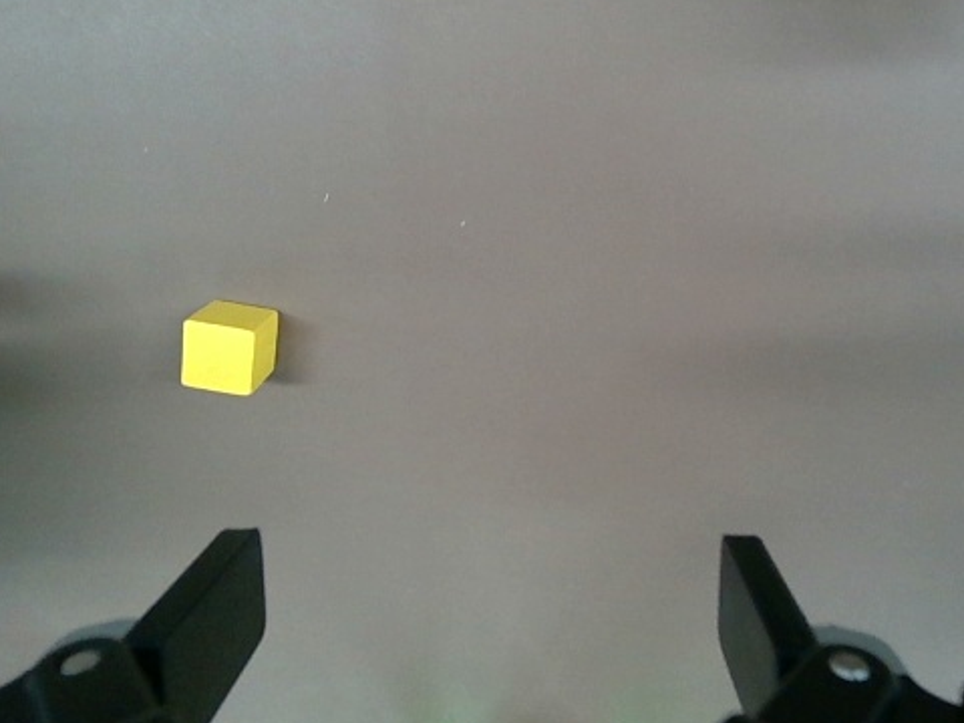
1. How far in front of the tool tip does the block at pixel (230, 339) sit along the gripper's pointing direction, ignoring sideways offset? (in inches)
Only counting the approach direction, the block at pixel (230, 339) is forward of the fingertip plane by 14.4 in.
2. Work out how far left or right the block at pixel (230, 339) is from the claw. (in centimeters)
Measured sideways from the fingers, the position of the block at pixel (230, 339) is 20.4 cm left.
